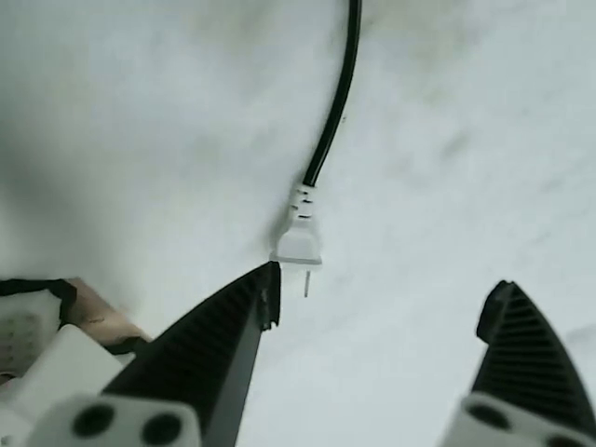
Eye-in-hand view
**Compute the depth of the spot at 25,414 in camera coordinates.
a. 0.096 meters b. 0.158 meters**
b

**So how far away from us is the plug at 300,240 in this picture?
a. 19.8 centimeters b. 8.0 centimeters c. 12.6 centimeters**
a

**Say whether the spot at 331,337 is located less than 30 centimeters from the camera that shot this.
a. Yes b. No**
a

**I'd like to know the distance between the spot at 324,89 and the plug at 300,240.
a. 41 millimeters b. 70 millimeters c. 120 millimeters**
b

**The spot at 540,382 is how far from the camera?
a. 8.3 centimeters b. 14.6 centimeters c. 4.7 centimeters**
a

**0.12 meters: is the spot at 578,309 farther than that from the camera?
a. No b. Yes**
b

